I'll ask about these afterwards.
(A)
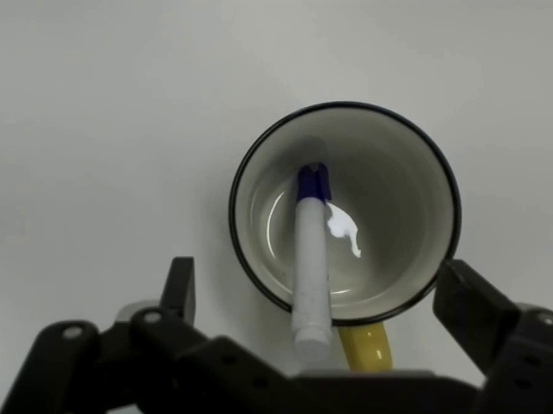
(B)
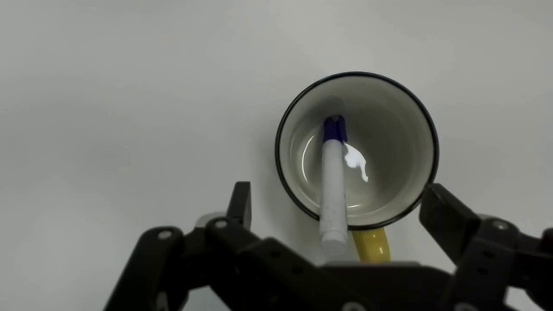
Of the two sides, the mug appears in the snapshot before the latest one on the right.
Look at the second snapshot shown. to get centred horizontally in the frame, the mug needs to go left.
